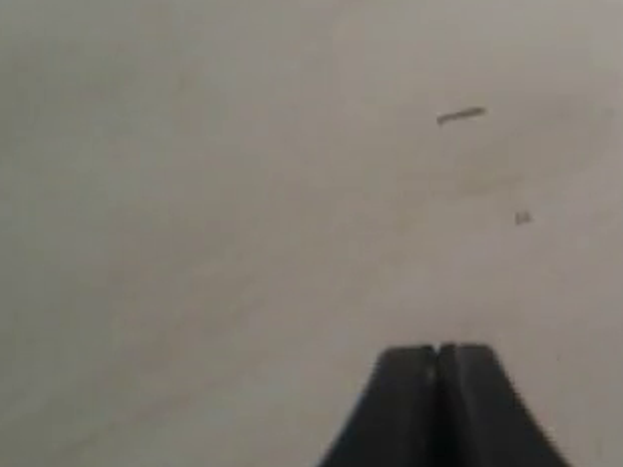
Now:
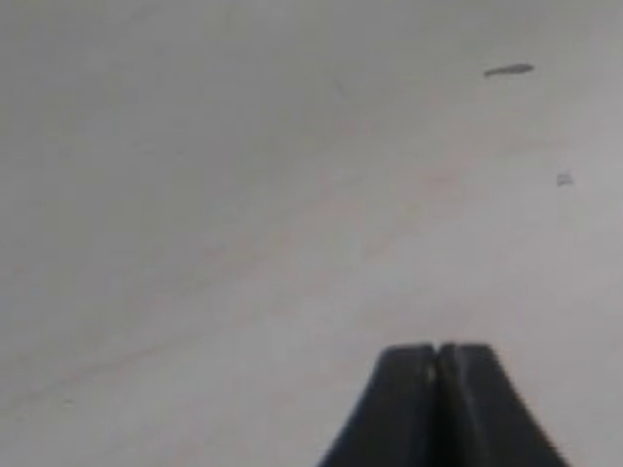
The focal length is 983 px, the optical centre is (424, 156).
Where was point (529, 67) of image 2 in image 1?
[481, 109]
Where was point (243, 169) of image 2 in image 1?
[210, 237]
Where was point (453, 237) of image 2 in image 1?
[417, 284]
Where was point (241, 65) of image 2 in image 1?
[202, 136]
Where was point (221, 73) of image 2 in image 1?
[183, 146]
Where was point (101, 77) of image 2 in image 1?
[68, 161]
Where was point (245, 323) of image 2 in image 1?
[220, 386]
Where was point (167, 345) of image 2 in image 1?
[146, 415]
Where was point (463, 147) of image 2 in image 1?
[421, 195]
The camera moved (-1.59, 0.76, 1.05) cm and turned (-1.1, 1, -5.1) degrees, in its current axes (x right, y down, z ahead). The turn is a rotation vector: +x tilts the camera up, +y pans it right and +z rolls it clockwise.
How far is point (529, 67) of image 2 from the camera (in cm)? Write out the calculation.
In image 1: (481, 109)
Lens distortion: small
With the camera's turn undone = (481, 109) rotated by (1.1, -1, 5.1) degrees = (469, 95)
Shift in x = 469 − 529 = -60 px
Pixels from centre = 469 − 424 = 45 px
Depth = (focal length × move right − pixels from centre × move ahead) / shift = (983 × (-1.59) − 45 × 1.05) / (-60) = (-1562.97 − 47.25) / (-60) = -1610.22 / (-60) = 26.8 cm
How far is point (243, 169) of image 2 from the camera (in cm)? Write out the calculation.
In image 1: (210, 237)
Lens distortion: small
With the camera's turn undone = (210, 237) rotated by (1.1, -1, 5.1) degrees = (187, 198)
Shift in x = 187 − 243 = -56 px
Pixels from centre = 187 − 424 = -237 px
Depth = (focal length × move right − pixels from centre × move ahead) / shift = (983 × (-1.59) − (-237) × 1.05) / (-56) = (-1562.97 − (-248.85)) / (-56) = -1314.12 / (-56) = 23.5 cm
